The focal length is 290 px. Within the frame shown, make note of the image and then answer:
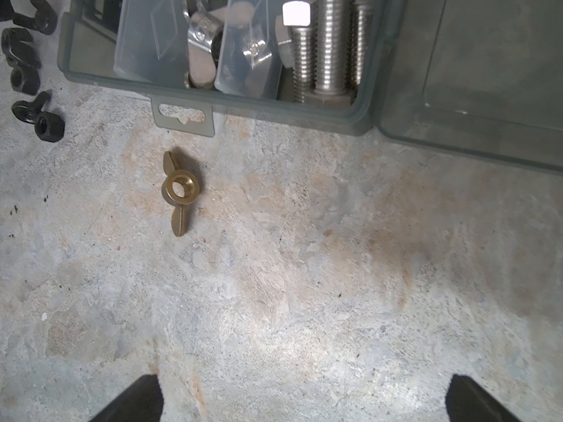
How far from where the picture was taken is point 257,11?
0.153 meters

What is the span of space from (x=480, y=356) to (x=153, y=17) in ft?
0.814

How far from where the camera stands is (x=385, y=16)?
11.9 cm

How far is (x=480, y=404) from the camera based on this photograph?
0.231ft

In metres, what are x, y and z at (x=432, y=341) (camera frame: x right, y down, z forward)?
(0.082, 0.066, 0.150)

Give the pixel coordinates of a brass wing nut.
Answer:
(178,190)

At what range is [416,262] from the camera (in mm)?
154

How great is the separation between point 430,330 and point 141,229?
0.213m

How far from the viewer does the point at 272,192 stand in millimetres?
191

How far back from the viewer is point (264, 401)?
0.192m

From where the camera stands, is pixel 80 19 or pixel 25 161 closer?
pixel 80 19

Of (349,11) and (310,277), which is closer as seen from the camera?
(349,11)

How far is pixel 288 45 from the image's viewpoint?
0.160 m

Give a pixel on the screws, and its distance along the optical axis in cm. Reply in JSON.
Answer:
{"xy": [329, 33], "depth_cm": 13.3}

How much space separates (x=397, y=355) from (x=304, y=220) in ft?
0.295

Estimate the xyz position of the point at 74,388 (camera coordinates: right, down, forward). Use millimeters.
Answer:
(-184, 149, 272)

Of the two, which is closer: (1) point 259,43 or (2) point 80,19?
(1) point 259,43

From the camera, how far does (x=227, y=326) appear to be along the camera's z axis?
205 mm

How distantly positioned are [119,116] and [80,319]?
0.168 meters
